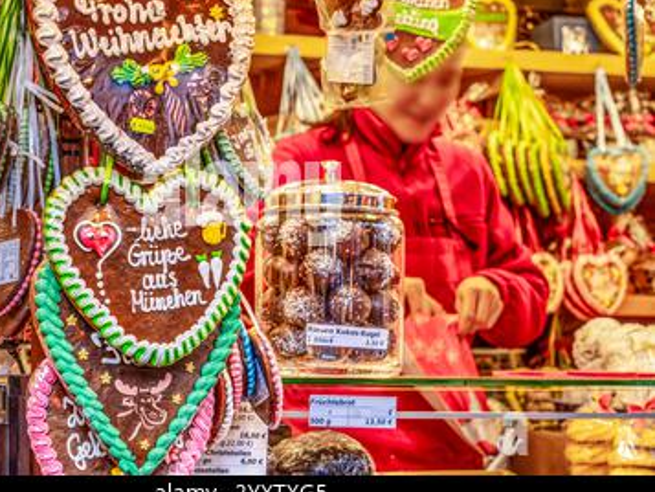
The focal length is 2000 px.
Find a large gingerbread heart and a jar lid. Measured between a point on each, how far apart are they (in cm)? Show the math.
Large gingerbread heart: at (142, 50), depth ~ 231.5 cm
Jar lid: at (331, 195), depth ~ 273.4 cm
Gap in the image plane ~ 28.8 cm
Depth gap = 273.4 - 231.5 = 41.9 cm
Distance = sqrt(gap in the image plane**2 + depth gap**2) = sqrt(28.8**2 + 41.9**2) = 50.8 cm
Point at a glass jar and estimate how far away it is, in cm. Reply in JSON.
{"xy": [333, 278], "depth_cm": 268.5}
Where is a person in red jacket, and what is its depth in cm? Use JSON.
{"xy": [435, 248], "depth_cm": 426.6}
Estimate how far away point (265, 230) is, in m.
2.746
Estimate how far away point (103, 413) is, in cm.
223.6
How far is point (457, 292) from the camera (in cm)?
417.2
